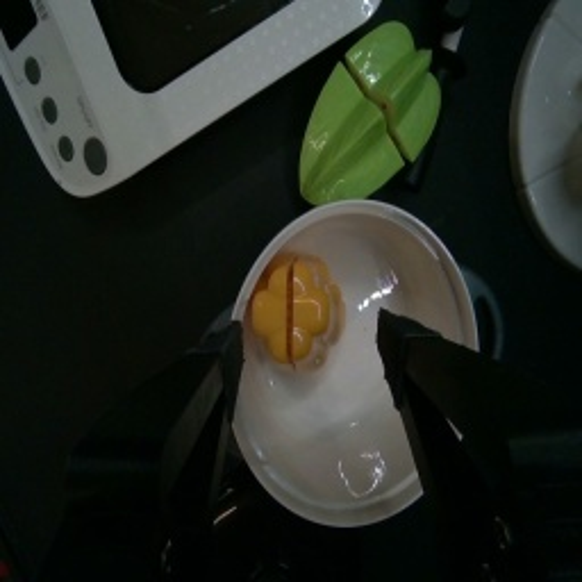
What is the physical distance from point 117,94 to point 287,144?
0.083 meters

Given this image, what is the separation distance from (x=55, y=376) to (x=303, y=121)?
0.173 metres

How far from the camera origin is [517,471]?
7.0 cm

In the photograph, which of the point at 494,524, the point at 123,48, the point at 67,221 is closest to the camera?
the point at 494,524

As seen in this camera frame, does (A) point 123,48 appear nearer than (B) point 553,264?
Yes

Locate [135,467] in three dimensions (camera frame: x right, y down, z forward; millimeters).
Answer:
(-31, 26, 71)

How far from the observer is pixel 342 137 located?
6.42 inches

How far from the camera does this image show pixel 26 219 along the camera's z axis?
189 mm

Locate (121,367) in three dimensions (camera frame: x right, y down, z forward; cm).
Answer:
(-9.4, 3.1, 19.8)

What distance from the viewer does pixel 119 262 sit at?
0.634 feet

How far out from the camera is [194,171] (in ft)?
0.625

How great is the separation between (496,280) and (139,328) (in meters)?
0.204

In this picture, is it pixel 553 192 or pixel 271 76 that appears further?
pixel 553 192

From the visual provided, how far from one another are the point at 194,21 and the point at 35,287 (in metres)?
0.136

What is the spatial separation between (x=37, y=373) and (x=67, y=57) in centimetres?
12.7

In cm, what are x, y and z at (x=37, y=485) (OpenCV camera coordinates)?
(-14.5, 8.3, 20.3)

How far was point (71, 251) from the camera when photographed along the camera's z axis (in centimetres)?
19.1

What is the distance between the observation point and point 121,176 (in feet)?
0.519

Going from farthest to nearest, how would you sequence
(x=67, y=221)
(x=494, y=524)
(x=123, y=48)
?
(x=67, y=221)
(x=123, y=48)
(x=494, y=524)

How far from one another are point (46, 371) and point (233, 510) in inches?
4.73

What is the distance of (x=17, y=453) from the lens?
7.89 inches

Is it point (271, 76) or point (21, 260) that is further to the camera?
point (21, 260)

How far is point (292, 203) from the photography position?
0.195 metres
